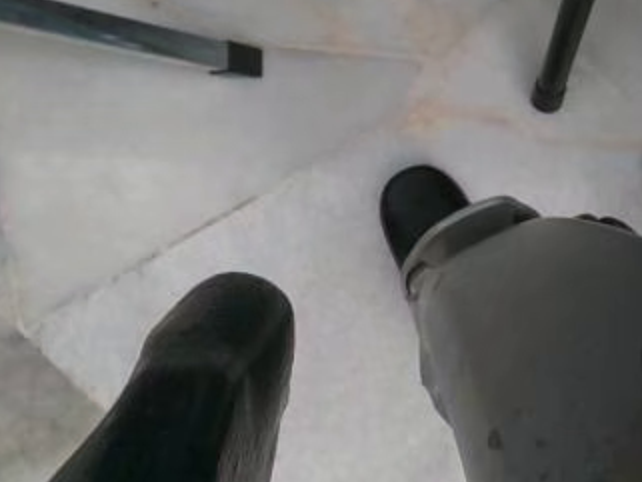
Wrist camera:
The distance between the lens and the spot at pixel [413, 273] is 37 cm.
The spot at pixel [271, 451] and the spot at pixel [545, 41] differ in depth, and the closer of them is the spot at pixel [271, 451].
The spot at pixel [545, 41] lies at a distance from the spot at pixel [445, 245] of about 27 cm.
The camera sees the spot at pixel [315, 115] at a depth of 58 cm.
The distance between the camera and the spot at pixel [31, 143] comes out to 59 cm.
The spot at pixel [445, 245] is at a depth of 36 cm.
The image puts the spot at pixel [39, 455] at a depth of 60 cm.
Measured in 3D, the distance from the spot at pixel [271, 451] to the spot at pixel [413, 273] is 28 cm.
